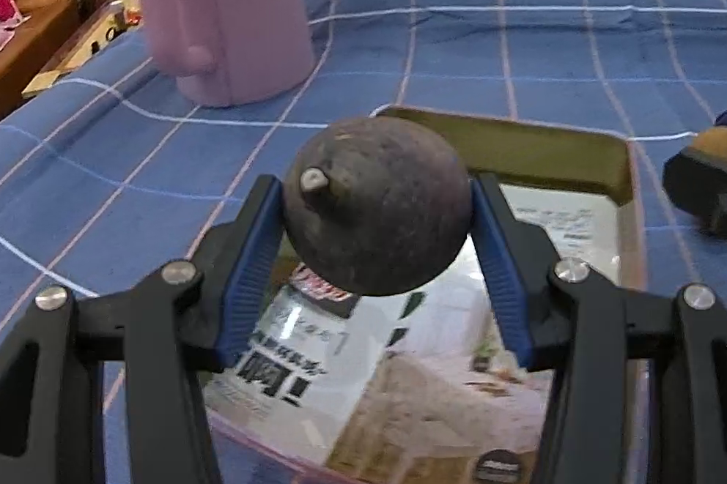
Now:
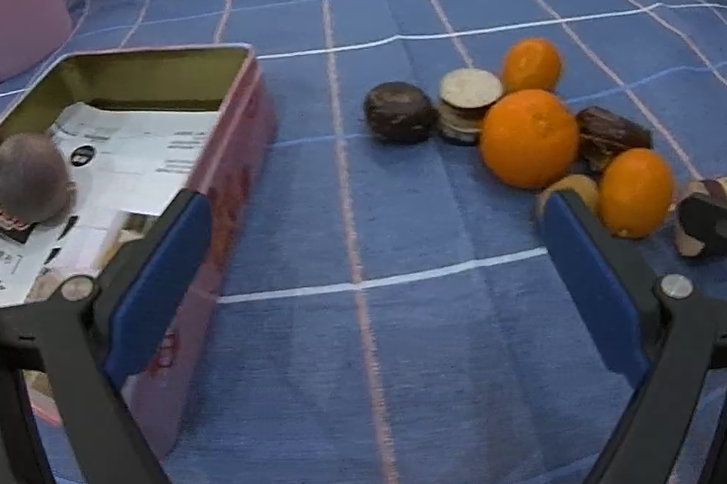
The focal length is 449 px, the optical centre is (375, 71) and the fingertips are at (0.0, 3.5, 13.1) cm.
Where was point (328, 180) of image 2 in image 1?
[679, 268]
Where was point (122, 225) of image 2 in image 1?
[488, 307]
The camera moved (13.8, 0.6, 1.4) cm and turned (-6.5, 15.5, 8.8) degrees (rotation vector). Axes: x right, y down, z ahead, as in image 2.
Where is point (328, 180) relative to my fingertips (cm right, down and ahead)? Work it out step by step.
In image 1: (679, 268)
Lens distortion: too large to triangulate
Depth ≈ 21.0 cm
Right of the camera = (x − centre x) × depth / focal length = (328 − 375) × 21.0 / 449 = -2.2 cm
Down from the camera = (y − centre y) × depth / focal length = (180 − 71) × 21.0 / 449 = 5.1 cm
From the fingertips = (right, down, depth) − fingertips = (-2.2, 5.1, 21.0) − (0.0, 3.5, 13.1) = (-2.2, 1.6, 7.9) cm
If I closed now, would that point be between the fingertips? no
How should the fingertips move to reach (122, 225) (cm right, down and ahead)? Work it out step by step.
In image 1: (488, 307)
Lens distortion: too large to triangulate
Depth ≈ 18.6 cm
Right of the camera ≈ -12.4 cm
Down from the camera ≈ 7.6 cm
From the fingertips = (right, down, depth) − fingertips = (-12.4, 7.6, 18.6) − (0.0, 3.5, 13.1) = (-12.4, 4.1, 5.5) cm
If I closed now, would that point be between the fingertips? no
